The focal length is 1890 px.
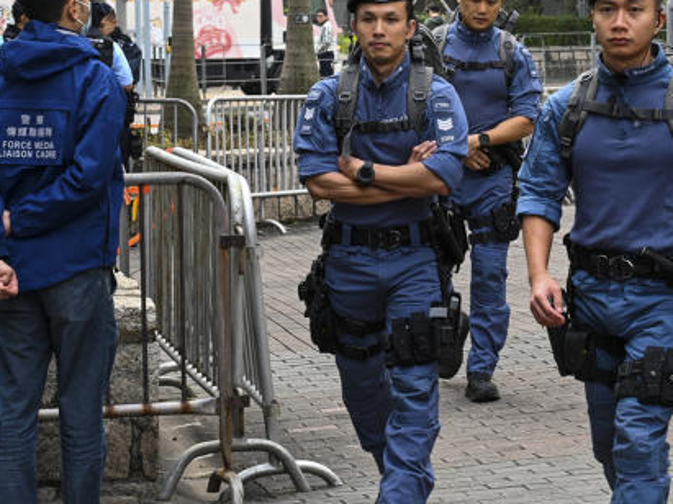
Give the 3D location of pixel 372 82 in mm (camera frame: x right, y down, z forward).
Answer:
(127, -599, 6677)

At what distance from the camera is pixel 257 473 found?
7.22m

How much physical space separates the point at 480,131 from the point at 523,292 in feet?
12.2

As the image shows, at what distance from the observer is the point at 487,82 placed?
906 cm

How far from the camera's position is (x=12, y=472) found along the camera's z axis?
6109mm

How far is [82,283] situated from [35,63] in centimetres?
71

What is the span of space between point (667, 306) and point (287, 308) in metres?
6.56

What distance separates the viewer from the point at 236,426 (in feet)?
24.9

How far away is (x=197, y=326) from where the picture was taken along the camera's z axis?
25.6ft

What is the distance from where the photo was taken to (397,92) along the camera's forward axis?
666cm

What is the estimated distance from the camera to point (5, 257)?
5.99 metres

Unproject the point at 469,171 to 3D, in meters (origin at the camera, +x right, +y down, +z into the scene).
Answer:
(0.63, -0.38, 8.95)

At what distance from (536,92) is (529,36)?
39091 mm

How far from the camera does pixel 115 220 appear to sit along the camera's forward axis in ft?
20.0

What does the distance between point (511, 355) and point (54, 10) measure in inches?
191

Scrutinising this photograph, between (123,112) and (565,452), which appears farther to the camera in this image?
(565,452)

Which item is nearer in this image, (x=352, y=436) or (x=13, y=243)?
(x=13, y=243)

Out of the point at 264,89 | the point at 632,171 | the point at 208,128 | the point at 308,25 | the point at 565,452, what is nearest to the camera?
the point at 632,171

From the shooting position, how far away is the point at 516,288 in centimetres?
1272

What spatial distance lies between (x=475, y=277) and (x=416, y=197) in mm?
2541

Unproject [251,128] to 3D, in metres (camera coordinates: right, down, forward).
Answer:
(-0.72, -1.05, 16.07)

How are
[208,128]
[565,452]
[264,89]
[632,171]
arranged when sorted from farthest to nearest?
[264,89] → [208,128] → [565,452] → [632,171]

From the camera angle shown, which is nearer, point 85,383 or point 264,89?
point 85,383
